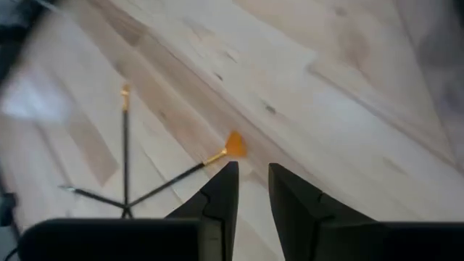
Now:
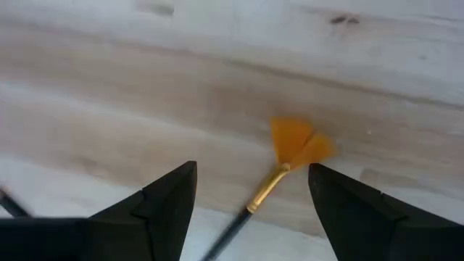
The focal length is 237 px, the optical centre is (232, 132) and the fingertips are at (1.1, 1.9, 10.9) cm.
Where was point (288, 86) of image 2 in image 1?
[242, 122]
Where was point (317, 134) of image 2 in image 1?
[243, 144]
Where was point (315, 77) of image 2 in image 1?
[253, 123]
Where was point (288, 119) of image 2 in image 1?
[236, 133]
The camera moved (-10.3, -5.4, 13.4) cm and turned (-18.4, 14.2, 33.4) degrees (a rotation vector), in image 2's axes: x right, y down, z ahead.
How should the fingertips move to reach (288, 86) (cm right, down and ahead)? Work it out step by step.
In image 1: (242, 122)
Lens distortion: small
With the camera's turn undone = (242, 122) rotated by (18.4, -14.2, -33.4) degrees = (153, 58)
Shift in x = 153 - 288 = -135 px
Pixels from centre = 153 - 232 = -79 px
Depth = (focal length * move right - pixels from centre * move ahead) / shift = (237 * (-10.3) - (-79) * 13.4) / (-135) = (-2441.1 - (-1058.6)) / (-135) = -1382.5 / (-135) = 10.2 cm
Right of the camera = (x - centre x) * depth / focal length = (288 - 232) * 10.2 / 237 = 2.4 cm
Down from the camera = (y - centre y) * depth / focal length = (86 - 132) * 10.2 / 237 = -2.0 cm
From the fingertips = (right, down, depth) - fingertips = (2.4, -2.0, 10.2) - (1.1, 1.9, 10.9) = (1.3, -3.9, -0.7) cm
Would the fingertips close on that exact spot? no
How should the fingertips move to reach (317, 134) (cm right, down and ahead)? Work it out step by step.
In image 1: (243, 144)
Lens distortion: small
With the camera's turn undone = (243, 144) rotated by (18.4, -14.2, -33.4) degrees = (168, 79)
Shift in x = 168 - 317 = -149 px
Pixels from centre = 168 - 232 = -64 px
Depth = (focal length * move right - pixels from centre * move ahead) / shift = (237 * (-10.3) - (-64) * 13.4) / (-149) = (-2441.1 - (-857.6)) / (-149) = -1583.5 / (-149) = 10.6 cm
Right of the camera = (x - centre x) * depth / focal length = (317 - 232) * 10.6 / 237 = 3.8 cm
Down from the camera = (y - centre y) * depth / focal length = (134 - 132) * 10.6 / 237 = 0.1 cm
From the fingertips = (right, down, depth) - fingertips = (3.8, 0.1, 10.6) - (1.1, 1.9, 10.9) = (2.7, -1.8, -0.3) cm
Would the fingertips close on that exact spot? maybe
